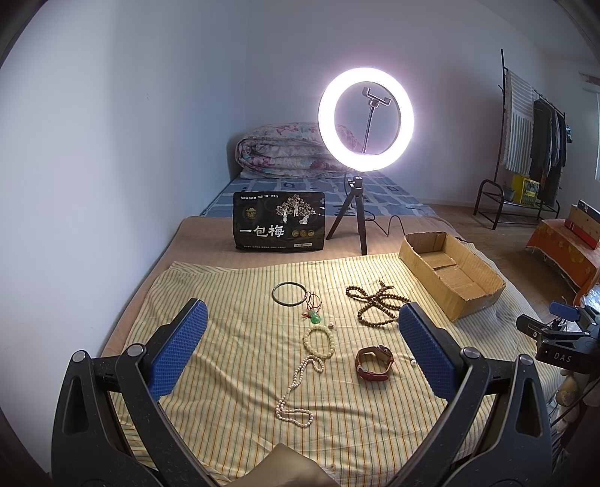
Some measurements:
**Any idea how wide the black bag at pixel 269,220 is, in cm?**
Around 15.2cm

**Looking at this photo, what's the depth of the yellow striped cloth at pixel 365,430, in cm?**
Around 21.4cm

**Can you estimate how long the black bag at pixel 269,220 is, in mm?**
Around 234mm

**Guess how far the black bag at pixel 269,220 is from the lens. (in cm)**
Around 58.0cm

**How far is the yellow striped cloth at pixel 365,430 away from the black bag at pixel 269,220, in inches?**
Around 19.5in

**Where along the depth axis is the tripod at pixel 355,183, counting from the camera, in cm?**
Around 56.6cm

